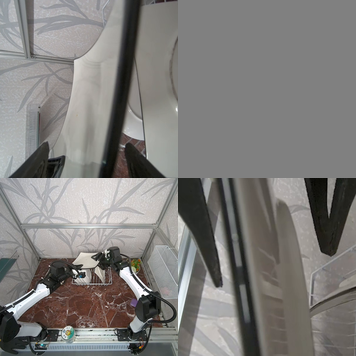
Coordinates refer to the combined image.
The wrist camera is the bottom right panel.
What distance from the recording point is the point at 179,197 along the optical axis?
11.2cm

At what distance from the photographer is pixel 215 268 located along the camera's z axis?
136mm

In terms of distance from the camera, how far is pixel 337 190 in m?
0.145

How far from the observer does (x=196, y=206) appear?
4.59 inches

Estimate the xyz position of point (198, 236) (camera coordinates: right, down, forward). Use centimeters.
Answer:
(-3.0, -1.2, 12.4)

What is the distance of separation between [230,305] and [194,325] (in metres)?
0.076

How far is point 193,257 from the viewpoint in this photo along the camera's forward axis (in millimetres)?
490

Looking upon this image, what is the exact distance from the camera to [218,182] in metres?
0.051

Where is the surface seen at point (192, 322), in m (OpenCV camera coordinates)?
(-0.137, 0.102, 0.493)

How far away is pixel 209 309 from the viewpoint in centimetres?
50.8

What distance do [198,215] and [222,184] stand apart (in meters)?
0.071

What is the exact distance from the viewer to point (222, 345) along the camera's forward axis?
0.493m
